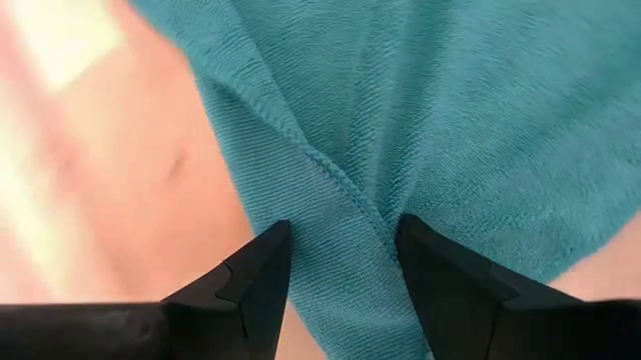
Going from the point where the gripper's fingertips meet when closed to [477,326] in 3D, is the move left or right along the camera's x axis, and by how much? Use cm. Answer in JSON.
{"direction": "right", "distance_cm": 2.1}

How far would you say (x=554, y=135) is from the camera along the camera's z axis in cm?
10.7

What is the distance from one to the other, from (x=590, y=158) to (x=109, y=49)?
16.5 cm

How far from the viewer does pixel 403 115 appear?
108 millimetres

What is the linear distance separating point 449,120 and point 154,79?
99mm

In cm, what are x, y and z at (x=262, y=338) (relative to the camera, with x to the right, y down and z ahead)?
(-1.2, 3.4, 7.0)

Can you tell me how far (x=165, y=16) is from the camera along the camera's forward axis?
4.18 inches

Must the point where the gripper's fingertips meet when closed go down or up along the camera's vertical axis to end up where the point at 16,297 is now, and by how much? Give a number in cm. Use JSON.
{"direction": "down", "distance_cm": 2.7}

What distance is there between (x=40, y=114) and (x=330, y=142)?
105mm

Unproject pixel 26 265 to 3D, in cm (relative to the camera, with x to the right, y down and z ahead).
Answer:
(-11.1, 3.2, 12.2)

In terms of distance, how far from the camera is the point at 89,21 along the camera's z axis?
0.109m

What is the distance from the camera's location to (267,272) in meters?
0.072

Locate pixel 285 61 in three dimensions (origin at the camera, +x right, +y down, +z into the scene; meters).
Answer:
(-0.011, -0.041, 0.110)

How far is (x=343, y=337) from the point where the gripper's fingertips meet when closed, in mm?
36

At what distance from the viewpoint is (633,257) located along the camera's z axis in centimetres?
10.7

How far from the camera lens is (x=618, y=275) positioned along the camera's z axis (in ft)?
0.354

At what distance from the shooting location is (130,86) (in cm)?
10.9

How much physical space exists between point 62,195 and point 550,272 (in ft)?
0.570

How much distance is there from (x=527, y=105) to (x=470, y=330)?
0.080 m

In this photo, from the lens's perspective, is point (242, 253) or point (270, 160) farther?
point (270, 160)

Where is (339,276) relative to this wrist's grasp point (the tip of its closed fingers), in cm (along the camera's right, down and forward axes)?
(-0.3, 1.4, 0.1)

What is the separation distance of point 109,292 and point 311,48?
0.115 meters

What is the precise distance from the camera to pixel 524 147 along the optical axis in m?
0.107
